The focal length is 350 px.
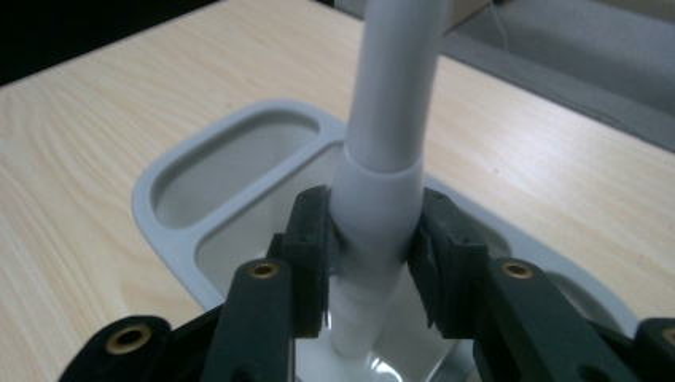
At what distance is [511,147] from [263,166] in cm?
22.2

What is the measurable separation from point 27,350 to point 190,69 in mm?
268

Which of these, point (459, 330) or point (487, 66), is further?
point (487, 66)

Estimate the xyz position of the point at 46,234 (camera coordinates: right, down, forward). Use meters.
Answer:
(-0.197, 0.030, 0.233)

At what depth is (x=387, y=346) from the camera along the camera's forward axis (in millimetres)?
182

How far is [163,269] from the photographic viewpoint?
0.714ft

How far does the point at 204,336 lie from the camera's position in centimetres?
6.6

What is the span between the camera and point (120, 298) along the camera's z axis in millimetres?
206

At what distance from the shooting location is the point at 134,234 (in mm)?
233

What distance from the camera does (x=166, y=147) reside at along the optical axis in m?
0.28

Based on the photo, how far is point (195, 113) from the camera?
30.9cm

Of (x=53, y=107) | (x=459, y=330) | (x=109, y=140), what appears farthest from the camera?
(x=53, y=107)

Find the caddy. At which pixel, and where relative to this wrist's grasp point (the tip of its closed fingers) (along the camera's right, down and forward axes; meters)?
[171, 239], offset (-0.057, 0.008, -0.011)

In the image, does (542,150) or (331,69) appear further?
(331,69)

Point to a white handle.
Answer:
[382, 144]

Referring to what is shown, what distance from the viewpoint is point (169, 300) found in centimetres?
20.6

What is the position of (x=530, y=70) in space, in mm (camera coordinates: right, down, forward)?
(830, -513, 1471)

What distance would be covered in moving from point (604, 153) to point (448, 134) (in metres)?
0.12
